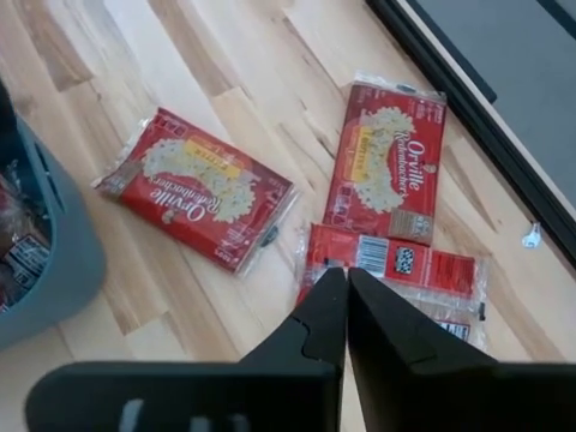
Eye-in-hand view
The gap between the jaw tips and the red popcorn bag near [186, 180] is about 296 mm.
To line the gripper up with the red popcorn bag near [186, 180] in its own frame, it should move 127 mm left and 41 mm down.
